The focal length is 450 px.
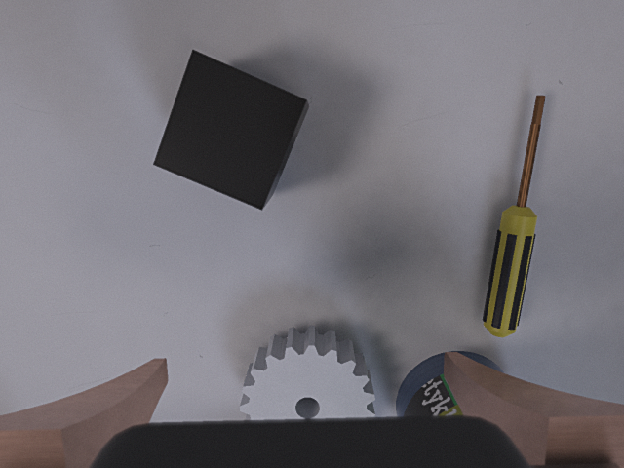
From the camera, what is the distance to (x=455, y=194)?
17.5cm

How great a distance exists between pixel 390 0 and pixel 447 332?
13.2 centimetres

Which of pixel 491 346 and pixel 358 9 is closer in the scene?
pixel 358 9

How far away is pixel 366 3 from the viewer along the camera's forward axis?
0.526ft

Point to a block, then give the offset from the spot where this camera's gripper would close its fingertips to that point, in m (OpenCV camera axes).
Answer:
(230, 131), offset (-0.023, -0.072, -0.001)

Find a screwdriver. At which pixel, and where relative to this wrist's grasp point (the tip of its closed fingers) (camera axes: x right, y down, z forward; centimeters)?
[514,248], offset (7.7, -3.5, 3.1)

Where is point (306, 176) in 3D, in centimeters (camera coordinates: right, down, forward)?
(-0.2, -2.2, 17.4)

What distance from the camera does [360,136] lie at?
17.1 centimetres

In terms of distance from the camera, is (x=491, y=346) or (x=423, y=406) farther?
(x=491, y=346)

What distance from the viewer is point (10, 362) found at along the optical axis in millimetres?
194

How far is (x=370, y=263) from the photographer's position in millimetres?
182

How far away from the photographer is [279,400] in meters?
0.176

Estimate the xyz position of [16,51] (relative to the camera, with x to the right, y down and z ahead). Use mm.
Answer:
(-110, -68, 165)

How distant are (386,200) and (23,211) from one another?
0.475 feet

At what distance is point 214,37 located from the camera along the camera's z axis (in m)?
0.163

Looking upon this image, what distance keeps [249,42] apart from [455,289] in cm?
12.6

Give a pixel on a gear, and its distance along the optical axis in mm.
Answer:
(307, 376), 173 mm

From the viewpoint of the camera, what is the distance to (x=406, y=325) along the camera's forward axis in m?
0.188

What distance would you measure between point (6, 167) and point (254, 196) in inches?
4.29

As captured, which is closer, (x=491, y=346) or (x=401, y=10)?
(x=401, y=10)
